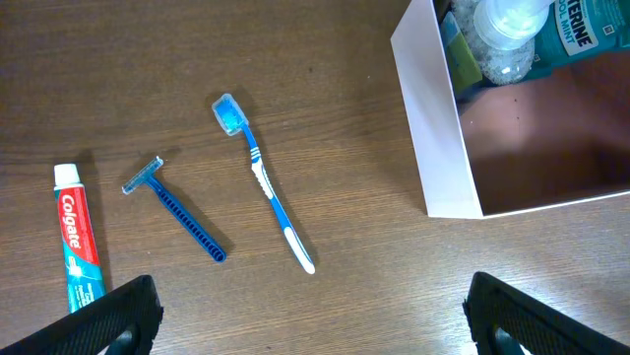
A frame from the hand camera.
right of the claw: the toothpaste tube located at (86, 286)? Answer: nope
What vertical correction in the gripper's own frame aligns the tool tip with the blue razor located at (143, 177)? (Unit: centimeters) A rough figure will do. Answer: down by 6 cm
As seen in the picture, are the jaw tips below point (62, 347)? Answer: nope
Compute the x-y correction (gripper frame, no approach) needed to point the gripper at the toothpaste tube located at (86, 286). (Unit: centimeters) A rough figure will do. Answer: left by 20 cm and down by 14 cm
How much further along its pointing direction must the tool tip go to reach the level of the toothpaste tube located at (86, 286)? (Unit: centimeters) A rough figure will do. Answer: about 14 cm
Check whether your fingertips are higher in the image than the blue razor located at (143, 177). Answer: nope
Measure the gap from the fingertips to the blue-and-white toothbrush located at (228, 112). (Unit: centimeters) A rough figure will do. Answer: about 25 cm
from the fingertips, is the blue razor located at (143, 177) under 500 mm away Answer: yep
